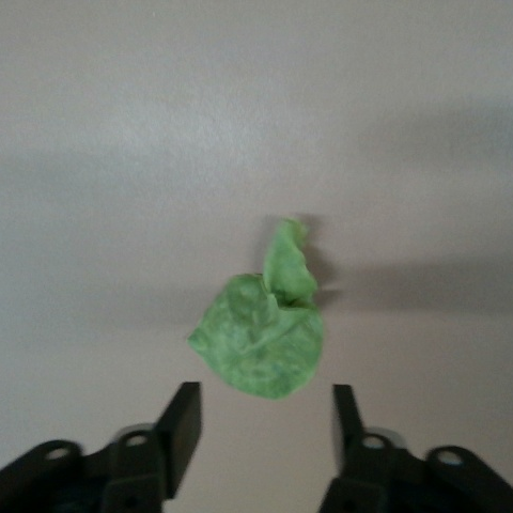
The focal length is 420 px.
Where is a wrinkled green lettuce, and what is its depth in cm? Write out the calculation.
Location: (259, 336)
Edges: (234, 276), (320, 352)
Size in pixels = √((320 − 234)² + (352 − 276)²) = 115 px
Physical size ≈ 8.0 cm
Distance = focal length × physical size / size in pixels = 420 × 8.0 / 115 = 29.2 cm
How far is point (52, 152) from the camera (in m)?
0.28
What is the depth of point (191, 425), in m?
0.15
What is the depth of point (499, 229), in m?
0.25
